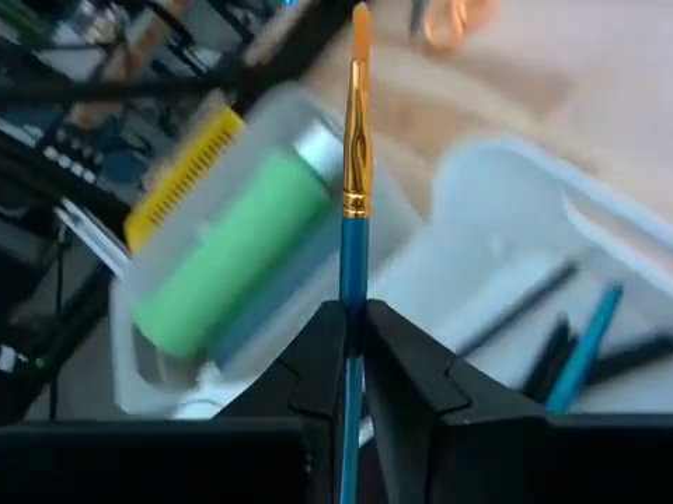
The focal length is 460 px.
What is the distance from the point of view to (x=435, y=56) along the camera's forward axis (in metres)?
0.360

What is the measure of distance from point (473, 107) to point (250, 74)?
9.78 inches

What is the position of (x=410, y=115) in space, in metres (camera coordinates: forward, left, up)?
(0.344, -0.055, 0.102)

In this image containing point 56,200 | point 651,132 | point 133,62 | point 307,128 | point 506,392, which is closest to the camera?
point 506,392

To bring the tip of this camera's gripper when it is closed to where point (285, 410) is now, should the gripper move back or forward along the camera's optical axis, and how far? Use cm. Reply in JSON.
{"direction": "back", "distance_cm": 5.0}

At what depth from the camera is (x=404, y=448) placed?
0.078m

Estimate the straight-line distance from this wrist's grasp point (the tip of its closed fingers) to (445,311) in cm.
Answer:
13.3

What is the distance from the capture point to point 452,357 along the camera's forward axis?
0.254ft

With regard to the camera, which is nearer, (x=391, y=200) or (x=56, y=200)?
(x=391, y=200)

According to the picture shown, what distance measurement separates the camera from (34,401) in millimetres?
519

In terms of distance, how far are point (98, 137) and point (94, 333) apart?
1.171 m

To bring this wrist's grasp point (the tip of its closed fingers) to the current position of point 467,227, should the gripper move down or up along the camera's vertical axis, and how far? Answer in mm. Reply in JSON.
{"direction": "up", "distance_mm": 30}

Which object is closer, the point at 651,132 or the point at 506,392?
the point at 506,392

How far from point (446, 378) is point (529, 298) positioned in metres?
0.164

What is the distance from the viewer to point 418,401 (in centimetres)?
6.9

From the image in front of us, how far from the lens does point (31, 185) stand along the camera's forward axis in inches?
16.01

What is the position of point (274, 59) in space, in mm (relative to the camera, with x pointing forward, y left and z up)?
(482, 66, 205)

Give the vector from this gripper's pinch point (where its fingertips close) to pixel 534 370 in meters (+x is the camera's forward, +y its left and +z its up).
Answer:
(0.085, -0.077, -0.031)

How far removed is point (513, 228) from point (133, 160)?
5.180 ft

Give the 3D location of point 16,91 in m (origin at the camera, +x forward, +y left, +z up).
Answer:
(0.370, 0.269, 0.135)

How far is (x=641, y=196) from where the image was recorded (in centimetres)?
21.3

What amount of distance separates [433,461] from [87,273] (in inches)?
21.40

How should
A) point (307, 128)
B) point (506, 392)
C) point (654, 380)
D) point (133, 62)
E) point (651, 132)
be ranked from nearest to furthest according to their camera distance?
point (506, 392), point (654, 380), point (651, 132), point (307, 128), point (133, 62)

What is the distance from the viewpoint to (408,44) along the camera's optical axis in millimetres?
390

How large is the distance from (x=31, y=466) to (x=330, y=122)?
251 mm

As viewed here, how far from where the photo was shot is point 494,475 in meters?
0.047

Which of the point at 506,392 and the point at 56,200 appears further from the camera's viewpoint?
the point at 56,200
